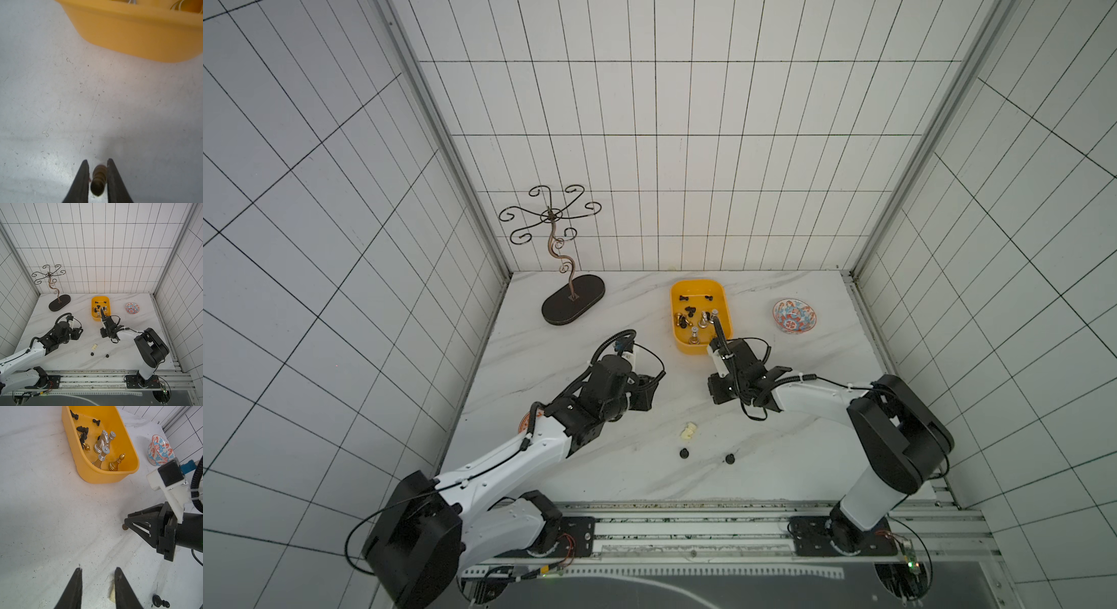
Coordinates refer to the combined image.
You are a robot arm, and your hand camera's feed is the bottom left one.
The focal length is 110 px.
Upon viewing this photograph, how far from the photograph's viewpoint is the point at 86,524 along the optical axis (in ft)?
0.794

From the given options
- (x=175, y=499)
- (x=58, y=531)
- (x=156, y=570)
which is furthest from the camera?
(x=156, y=570)

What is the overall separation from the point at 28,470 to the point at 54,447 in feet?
0.279

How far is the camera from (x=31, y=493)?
207 mm

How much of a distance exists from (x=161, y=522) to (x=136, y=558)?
122mm

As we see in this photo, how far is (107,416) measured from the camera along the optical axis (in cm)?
35.6

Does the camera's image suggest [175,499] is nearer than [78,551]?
Yes

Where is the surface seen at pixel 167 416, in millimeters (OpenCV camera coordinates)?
(345, -449, 618)

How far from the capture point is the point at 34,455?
0.768 ft

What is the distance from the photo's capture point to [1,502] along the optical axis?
18.0 centimetres

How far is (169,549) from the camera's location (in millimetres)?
190

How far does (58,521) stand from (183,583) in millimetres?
374

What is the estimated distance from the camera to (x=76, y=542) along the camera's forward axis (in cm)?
22.0

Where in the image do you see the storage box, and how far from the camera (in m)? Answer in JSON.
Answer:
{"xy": [94, 474], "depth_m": 0.237}

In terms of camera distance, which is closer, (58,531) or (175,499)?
(175,499)

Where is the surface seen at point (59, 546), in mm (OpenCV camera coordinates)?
(-76, 67, 203)

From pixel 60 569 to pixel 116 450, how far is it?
1.063ft

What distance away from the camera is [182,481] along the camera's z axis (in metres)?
0.170
